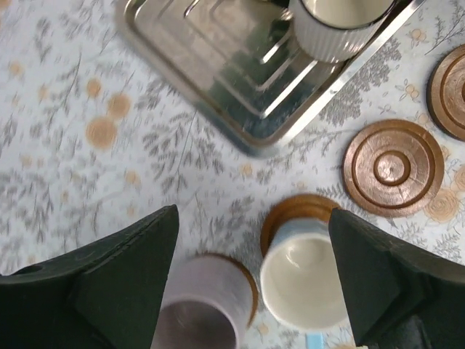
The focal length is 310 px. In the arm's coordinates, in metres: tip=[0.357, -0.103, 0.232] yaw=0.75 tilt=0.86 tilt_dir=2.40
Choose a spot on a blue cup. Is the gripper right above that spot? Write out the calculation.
Blue cup: pixel (304, 280)
Where the gripper would land: (273, 191)
Error right in the picture ≈ 0.031 m
Error up in the picture ≈ -0.067 m
Picture right, in the arm's axes = (cos(yaw), sin(yaw)) = (cos(0.75), sin(0.75)) = (0.732, 0.682)
Picture up, in the arm's axes = (-sin(yaw), cos(yaw)) = (-0.682, 0.732)
Move = error right · picture right + error up · picture up = 0.031 · (0.732, 0.682) + (-0.067) · (-0.682, 0.732) = (0.068, -0.028) m
Target = tip + move = (0.357, -0.103) + (0.068, -0.028) = (0.425, -0.131) m
Length of the move = √(0.068² + (-0.028)²) = 0.074 m
Lined up (within 0.02 m)? 0.074 ≥ 0.02, so no
